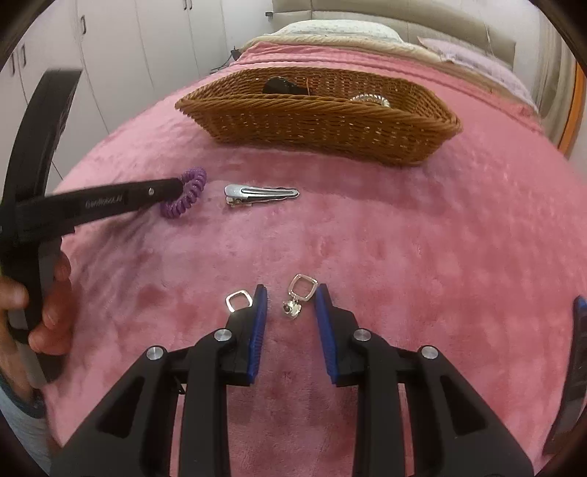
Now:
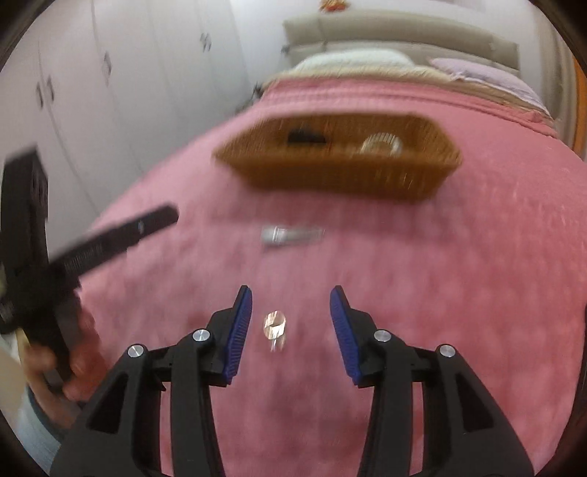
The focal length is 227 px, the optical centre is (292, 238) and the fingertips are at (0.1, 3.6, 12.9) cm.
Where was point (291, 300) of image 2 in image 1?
[260, 271]
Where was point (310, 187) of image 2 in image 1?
[284, 143]
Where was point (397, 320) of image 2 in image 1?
[387, 301]
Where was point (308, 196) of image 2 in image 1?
[282, 153]
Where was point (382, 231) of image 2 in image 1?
[367, 195]
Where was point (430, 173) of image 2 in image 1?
[425, 135]
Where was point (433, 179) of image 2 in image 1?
[428, 142]
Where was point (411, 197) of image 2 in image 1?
[399, 162]
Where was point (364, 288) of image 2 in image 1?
[348, 260]
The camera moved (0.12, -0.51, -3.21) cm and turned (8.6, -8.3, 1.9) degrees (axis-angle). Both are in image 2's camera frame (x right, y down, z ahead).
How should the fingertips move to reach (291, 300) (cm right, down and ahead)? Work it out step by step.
Match in image 1: (260, 271)
Lens distortion: small
Corrected for the turn = (260, 271) rotated by (-8.6, 8.3, -1.9) degrees = (294, 307)
Disparity in y = 307 - 300 = 7 px, too small to triangulate
Depth ≈ 16.2 cm
Right of the camera = (x - centre x) × depth / focal length = (291 - 292) × 16.2 / 227 = -0.1 cm
Down from the camera = (y - centre y) × depth / focal length = (300 - 238) × 16.2 / 227 = 4.4 cm
From the fingertips = (right, down, depth) - fingertips = (-0.1, 4.4, 16.2) - (0.1, 3.6, 12.9) = (-0.2, 0.8, 3.3) cm
Between the fingers? no
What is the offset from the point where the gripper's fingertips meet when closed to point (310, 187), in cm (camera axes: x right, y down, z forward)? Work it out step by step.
Match in image 1: (284, 143)
Lens distortion: small
Corrected for the turn = (284, 143) rotated by (-8.6, 8.3, -1.9) degrees = (314, 180)
Disparity in y = 180 - 187 = -7 px, too small to triangulate
Depth ≈ 25.2 cm
Right of the camera = (x - centre x) × depth / focal length = (310 - 292) × 25.2 / 227 = 2.0 cm
Down from the camera = (y - centre y) × depth / focal length = (187 - 238) × 25.2 / 227 = -5.7 cm
From the fingertips = (right, down, depth) - fingertips = (2.0, -5.7, 25.2) - (0.1, 3.6, 12.9) = (1.9, -9.3, 12.3) cm
Between the fingers? no
